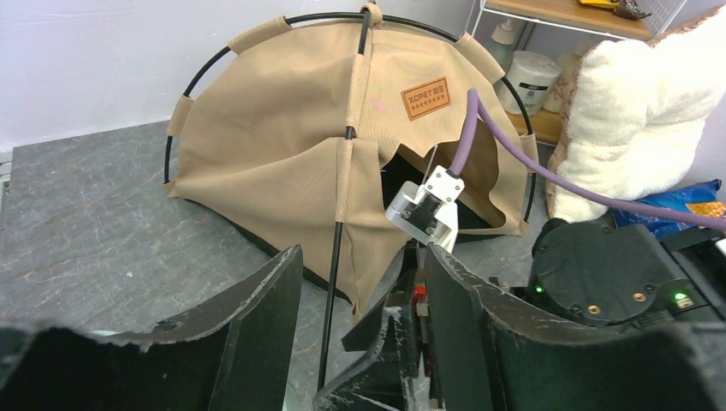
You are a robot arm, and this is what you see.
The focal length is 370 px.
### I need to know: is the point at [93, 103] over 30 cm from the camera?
yes

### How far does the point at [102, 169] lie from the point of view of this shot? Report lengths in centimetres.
Roughly 62.1 cm from the viewpoint.

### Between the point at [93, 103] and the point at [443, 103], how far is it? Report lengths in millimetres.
Close to 622 mm.

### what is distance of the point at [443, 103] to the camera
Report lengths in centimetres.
Its depth is about 40.8 cm.

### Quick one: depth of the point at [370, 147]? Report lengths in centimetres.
I'd say 33.0 cm.

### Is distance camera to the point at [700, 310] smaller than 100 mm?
no

